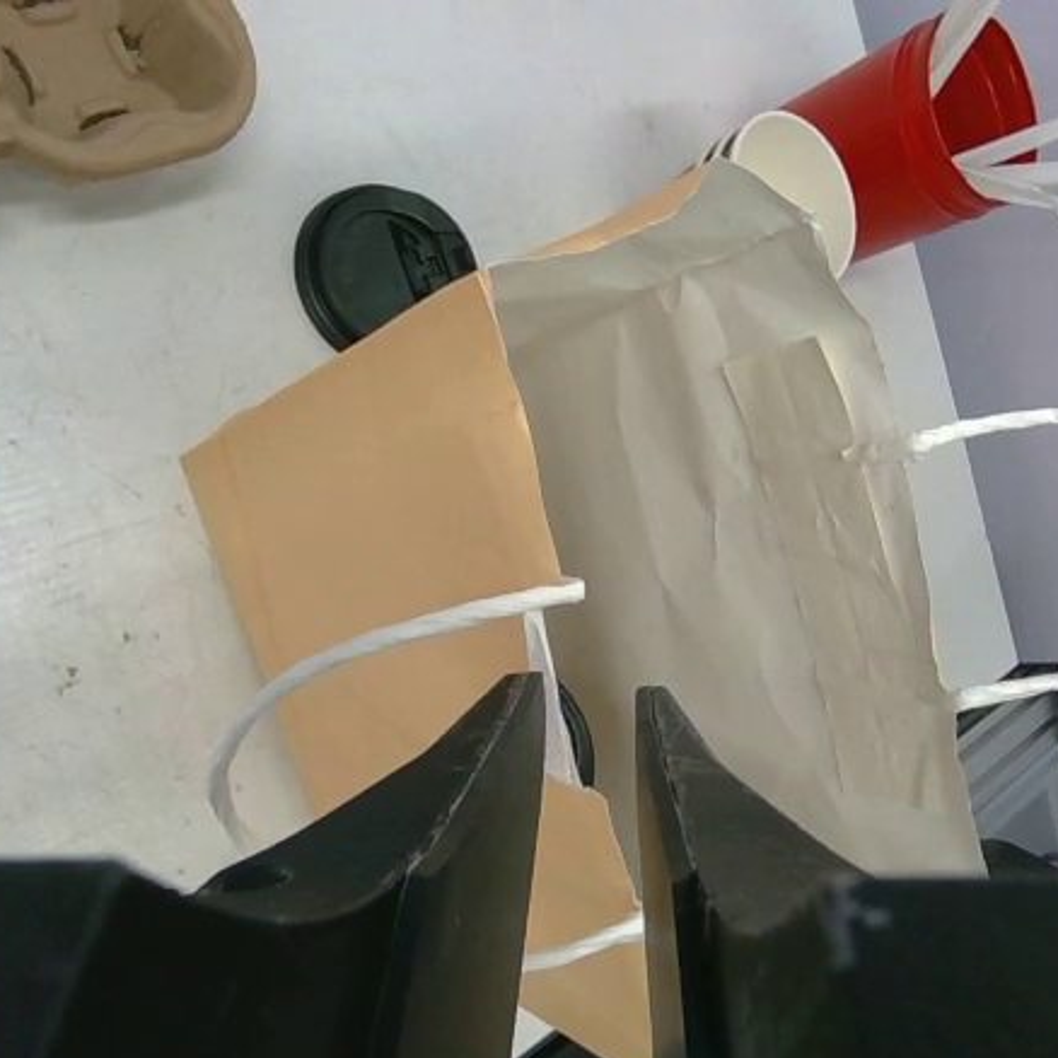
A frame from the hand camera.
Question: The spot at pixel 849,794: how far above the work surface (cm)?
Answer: It's 22.1 centimetres up.

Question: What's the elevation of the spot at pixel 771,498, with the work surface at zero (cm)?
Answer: Its height is 21.8 centimetres.

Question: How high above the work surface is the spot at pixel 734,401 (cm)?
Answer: It's 21.6 centimetres up.

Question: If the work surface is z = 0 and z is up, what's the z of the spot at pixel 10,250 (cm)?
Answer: Its height is 0.0 centimetres.

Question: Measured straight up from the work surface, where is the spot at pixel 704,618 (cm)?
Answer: It's 17.3 centimetres up.

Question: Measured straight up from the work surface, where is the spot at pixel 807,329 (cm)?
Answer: Its height is 25.1 centimetres.

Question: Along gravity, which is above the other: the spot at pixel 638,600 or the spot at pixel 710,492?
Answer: The spot at pixel 710,492 is higher.

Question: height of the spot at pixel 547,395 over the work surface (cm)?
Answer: It's 12.0 centimetres up.

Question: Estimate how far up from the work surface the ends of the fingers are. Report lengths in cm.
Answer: The drop is 30.7 centimetres.

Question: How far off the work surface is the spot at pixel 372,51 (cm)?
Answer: Its height is 0.0 centimetres.

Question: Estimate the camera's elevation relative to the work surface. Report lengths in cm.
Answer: It's 43.0 centimetres up.

